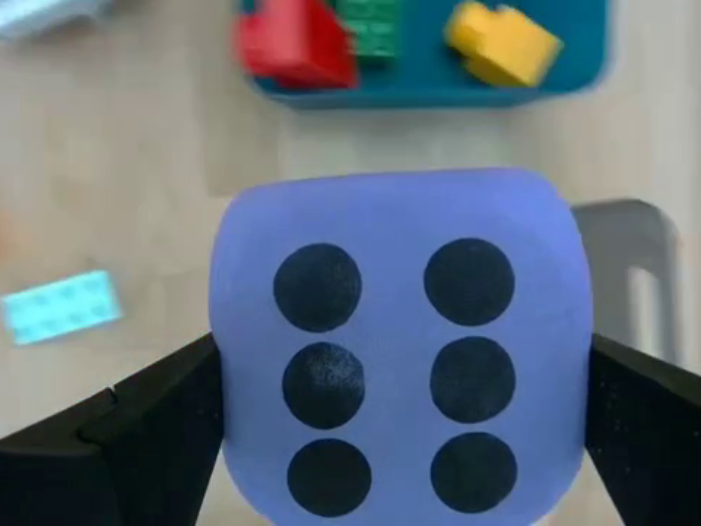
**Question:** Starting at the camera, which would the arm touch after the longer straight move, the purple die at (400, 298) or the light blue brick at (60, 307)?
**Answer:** the light blue brick

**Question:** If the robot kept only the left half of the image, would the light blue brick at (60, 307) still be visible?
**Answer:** yes

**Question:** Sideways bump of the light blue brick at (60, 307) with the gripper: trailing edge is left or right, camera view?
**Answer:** right

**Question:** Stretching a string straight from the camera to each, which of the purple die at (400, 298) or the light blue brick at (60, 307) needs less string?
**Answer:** the purple die

